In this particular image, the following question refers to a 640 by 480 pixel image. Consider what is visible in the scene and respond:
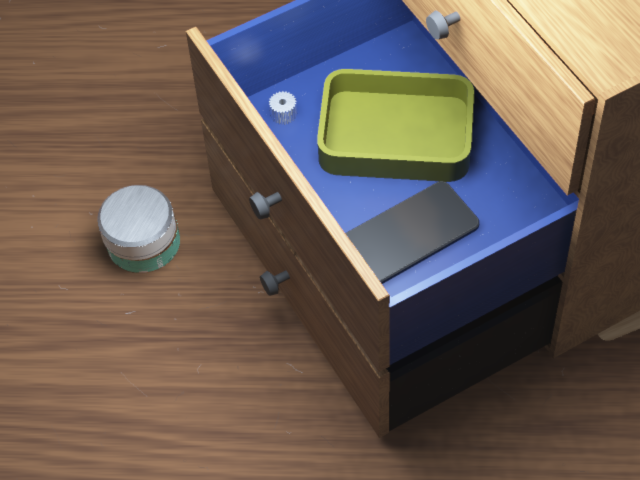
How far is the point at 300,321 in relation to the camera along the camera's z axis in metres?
1.610

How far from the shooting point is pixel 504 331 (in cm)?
148.5

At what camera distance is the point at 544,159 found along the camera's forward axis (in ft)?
4.378

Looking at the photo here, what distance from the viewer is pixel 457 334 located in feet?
5.183

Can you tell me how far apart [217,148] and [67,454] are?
368 mm

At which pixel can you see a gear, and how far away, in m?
(283, 108), 1.552 m

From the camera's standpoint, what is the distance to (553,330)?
1.535 m

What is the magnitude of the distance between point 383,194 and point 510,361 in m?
0.231

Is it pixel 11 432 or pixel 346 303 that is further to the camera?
pixel 11 432

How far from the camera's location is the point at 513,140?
1.543 m

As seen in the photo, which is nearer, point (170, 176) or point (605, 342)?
point (605, 342)

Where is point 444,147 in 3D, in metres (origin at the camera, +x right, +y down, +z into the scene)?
(0.133, -0.099, 1.538)

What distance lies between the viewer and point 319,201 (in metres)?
1.347

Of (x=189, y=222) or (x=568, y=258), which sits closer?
(x=568, y=258)

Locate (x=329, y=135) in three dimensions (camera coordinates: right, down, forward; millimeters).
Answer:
(10, -113, 1553)

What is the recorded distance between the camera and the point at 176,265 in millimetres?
1657

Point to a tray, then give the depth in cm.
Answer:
(396, 125), 155.7 cm

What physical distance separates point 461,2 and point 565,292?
1.054 feet

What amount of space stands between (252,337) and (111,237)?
7.57 inches
